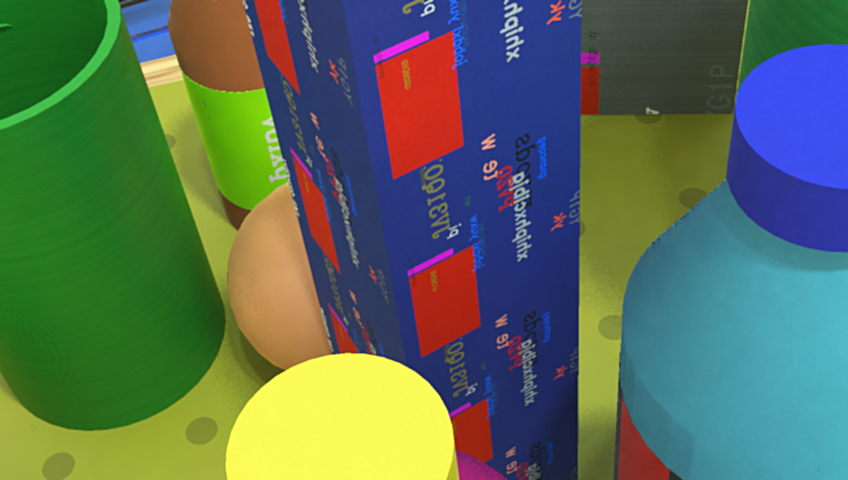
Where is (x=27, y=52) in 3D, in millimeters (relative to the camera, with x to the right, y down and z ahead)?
(-105, -49, 320)

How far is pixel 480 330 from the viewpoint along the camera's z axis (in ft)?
0.796

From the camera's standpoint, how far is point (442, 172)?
0.206m

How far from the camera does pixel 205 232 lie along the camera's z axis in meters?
0.389

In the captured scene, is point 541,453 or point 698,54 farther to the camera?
point 698,54

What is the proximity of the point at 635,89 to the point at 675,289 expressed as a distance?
20.9 centimetres

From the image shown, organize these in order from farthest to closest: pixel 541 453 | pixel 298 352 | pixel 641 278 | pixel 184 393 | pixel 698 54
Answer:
1. pixel 698 54
2. pixel 184 393
3. pixel 298 352
4. pixel 541 453
5. pixel 641 278

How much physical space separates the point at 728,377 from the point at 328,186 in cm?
8.2

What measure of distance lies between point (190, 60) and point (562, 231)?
0.462 ft

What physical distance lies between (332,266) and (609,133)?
17.1 centimetres

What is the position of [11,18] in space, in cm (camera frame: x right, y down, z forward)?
(-10.6, -5.7, 31.2)

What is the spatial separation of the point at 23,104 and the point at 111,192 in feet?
0.205

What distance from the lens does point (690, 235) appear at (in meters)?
0.198

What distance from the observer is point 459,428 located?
0.863ft

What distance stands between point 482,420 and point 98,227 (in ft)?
0.337

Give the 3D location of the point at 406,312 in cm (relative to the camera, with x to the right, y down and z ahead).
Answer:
(-0.3, 1.3, 22.6)

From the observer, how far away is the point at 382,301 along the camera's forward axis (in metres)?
0.231

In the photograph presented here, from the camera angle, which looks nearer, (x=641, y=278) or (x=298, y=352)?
(x=641, y=278)

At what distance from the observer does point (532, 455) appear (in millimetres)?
289

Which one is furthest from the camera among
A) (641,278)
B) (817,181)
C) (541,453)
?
(541,453)

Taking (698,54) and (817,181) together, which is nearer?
(817,181)

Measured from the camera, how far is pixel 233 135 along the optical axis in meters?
0.348

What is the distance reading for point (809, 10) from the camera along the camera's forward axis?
22.7cm
